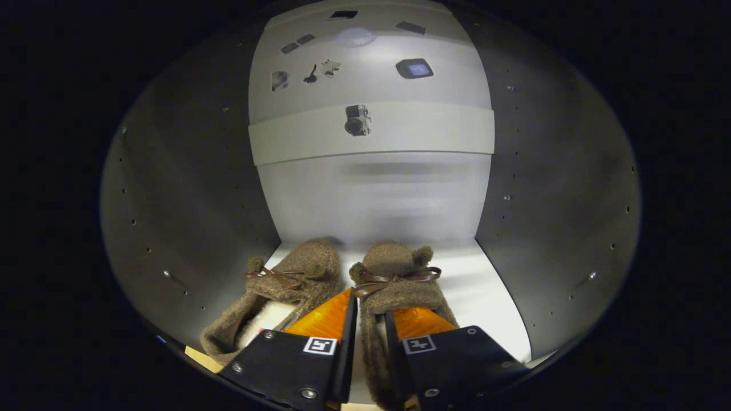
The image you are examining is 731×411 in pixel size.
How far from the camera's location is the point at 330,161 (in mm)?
233

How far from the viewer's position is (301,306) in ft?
0.412

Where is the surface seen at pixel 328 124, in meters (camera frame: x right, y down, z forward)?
(-0.054, -0.128, 0.209)

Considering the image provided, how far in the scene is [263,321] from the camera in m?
0.111

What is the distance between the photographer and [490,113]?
0.177 m

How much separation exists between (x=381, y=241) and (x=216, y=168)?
0.267 m

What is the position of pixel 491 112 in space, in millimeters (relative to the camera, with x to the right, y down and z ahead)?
(161, -155, 175)

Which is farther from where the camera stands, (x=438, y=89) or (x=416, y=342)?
(x=438, y=89)

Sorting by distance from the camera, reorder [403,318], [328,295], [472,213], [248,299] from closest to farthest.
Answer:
[403,318], [248,299], [328,295], [472,213]

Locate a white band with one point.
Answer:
(433,134)

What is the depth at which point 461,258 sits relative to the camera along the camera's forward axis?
0.245 meters

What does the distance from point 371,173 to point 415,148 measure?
68mm

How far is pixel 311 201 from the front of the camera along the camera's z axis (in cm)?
26.4

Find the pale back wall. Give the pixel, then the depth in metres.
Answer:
[372,199], 0.257 metres

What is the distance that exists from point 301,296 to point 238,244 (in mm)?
137

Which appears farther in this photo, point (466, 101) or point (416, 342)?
point (466, 101)

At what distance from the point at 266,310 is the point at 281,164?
213 millimetres

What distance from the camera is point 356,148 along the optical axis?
223mm

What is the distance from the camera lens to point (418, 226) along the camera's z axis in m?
0.276
